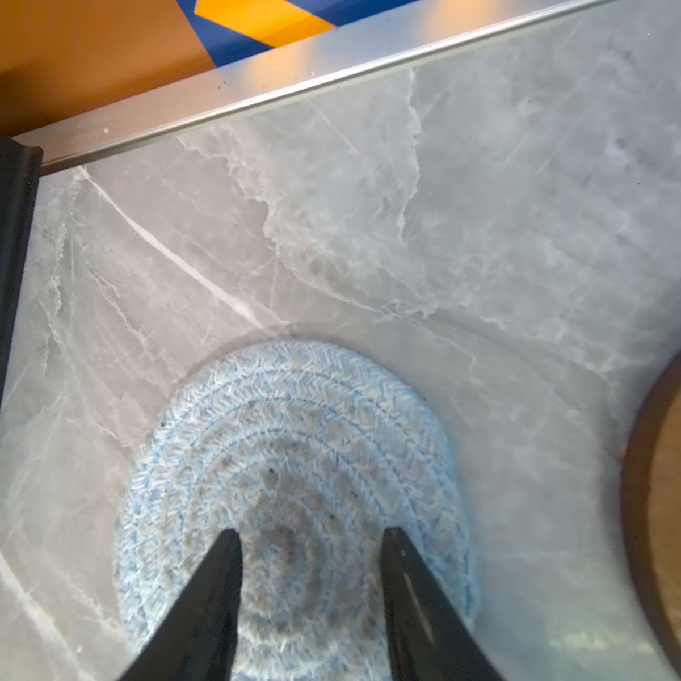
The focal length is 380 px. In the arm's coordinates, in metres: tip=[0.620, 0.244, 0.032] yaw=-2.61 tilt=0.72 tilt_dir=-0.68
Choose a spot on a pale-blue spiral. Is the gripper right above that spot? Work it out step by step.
Pale-blue spiral: at (290, 472)
Going straight down, the gripper lands at: (323, 539)
Error right in the image ≈ -0.010 m
Error up in the image ≈ 0.015 m
Image right, in the arm's axes = (cos(yaw), sin(yaw)) = (cos(-2.61), sin(-2.61)) = (-0.862, -0.507)
Image up, in the arm's axes = (-sin(yaw), cos(yaw)) = (0.507, -0.862)
Move = error right × image right + error up × image up = -0.010 × (-0.862, -0.507) + 0.015 × (0.507, -0.862) = (0.016, -0.008) m
Target = tip + move = (0.620, 0.244) + (0.016, -0.008) = (0.636, 0.236) m
Length of the move = √(0.016² + (-0.008)²) = 0.018 m
Lined up (within 0.02 m)? 0.018 < 0.02, so yes
